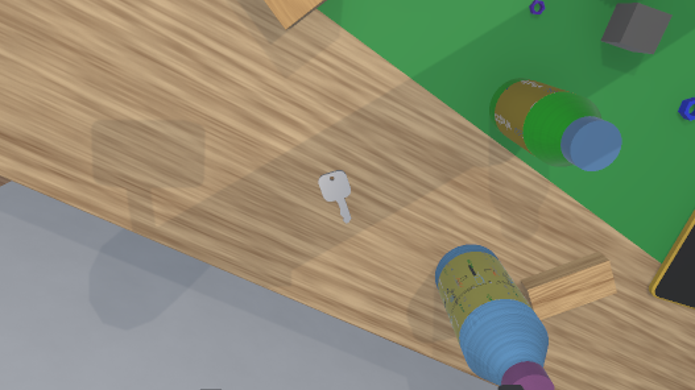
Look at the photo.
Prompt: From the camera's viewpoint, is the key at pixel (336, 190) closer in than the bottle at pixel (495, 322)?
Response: no

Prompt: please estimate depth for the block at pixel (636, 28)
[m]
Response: ~0.364 metres

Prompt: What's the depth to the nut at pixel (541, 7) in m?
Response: ~0.381 metres

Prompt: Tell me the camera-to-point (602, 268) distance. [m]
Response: ~0.441 metres

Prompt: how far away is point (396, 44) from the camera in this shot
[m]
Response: ~0.390 metres

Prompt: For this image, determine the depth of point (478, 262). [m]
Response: ~0.416 metres

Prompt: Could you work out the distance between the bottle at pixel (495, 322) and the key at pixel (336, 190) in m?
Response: ~0.165 metres

